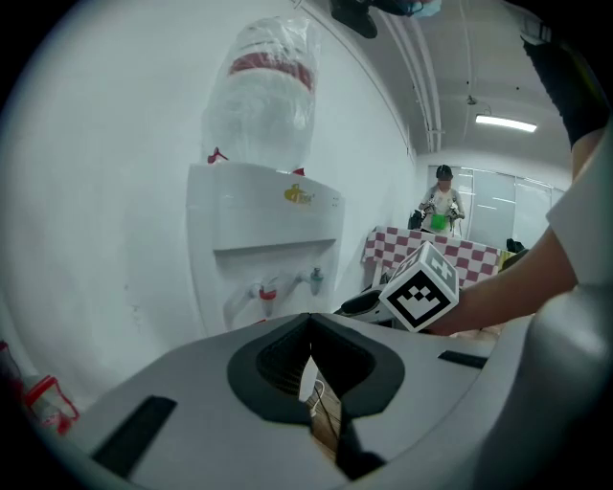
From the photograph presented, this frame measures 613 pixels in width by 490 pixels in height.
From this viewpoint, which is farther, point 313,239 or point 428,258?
point 313,239

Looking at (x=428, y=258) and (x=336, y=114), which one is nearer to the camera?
(x=428, y=258)

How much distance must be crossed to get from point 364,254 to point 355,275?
192mm

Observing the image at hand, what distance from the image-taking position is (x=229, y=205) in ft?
0.477

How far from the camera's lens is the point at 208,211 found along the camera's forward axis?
13.2 centimetres

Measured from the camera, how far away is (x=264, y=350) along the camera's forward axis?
6.0 cm

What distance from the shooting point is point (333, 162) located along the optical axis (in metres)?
0.670

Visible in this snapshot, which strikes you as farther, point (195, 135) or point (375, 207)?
point (375, 207)

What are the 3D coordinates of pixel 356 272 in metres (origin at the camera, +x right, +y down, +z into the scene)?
(0.412, 0.234, 1.163)

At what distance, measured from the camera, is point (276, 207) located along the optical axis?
188 mm

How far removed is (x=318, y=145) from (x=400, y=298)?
674mm

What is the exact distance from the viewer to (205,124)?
0.645 feet

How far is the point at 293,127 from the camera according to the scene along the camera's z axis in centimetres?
24.4

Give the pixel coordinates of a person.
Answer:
(442, 196)

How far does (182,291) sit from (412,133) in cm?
388.2

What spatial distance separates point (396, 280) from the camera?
0.138 m

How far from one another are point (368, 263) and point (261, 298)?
1.292m

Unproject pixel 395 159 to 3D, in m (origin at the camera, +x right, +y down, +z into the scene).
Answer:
(1.037, -1.012, 1.413)
